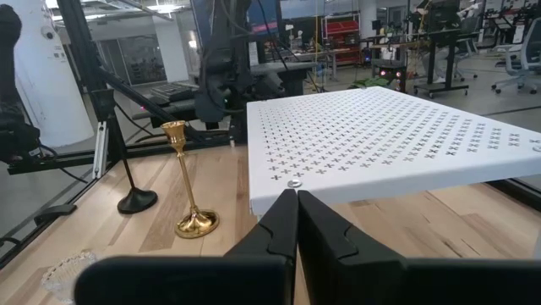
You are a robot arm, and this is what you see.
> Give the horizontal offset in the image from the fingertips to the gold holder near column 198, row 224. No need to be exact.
Close to 0.12 meters to the left.
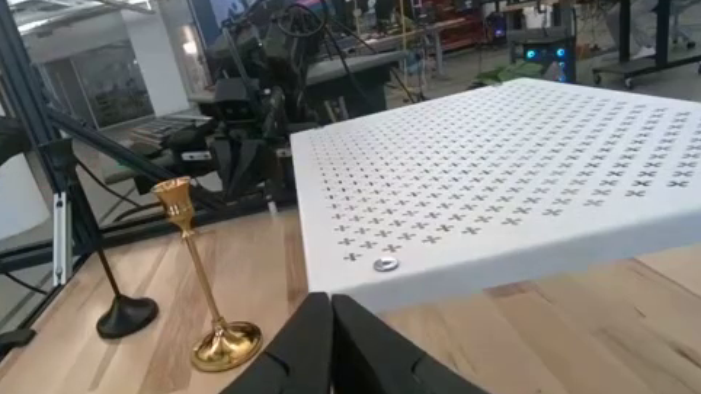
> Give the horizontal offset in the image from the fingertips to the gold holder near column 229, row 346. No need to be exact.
Close to 0.06 meters to the left.
